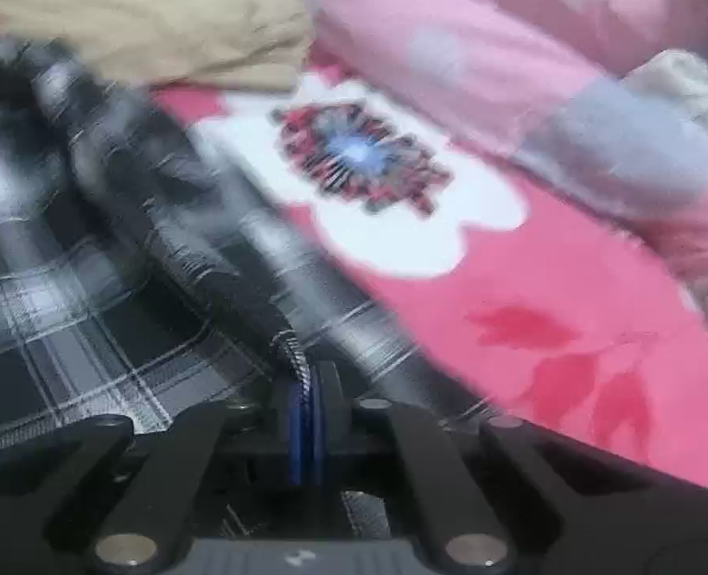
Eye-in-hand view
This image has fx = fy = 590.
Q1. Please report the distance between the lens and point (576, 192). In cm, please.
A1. The depth is 49.5 centimetres.

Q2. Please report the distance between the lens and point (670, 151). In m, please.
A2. Somewhere near 0.471 metres.

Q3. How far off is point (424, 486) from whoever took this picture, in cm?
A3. I'd say 7.6 centimetres.

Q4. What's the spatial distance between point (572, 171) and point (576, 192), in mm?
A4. I get 19 millimetres.

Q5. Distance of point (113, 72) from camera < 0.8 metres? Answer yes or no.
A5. yes

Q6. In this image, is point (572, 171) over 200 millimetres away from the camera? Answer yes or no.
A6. yes

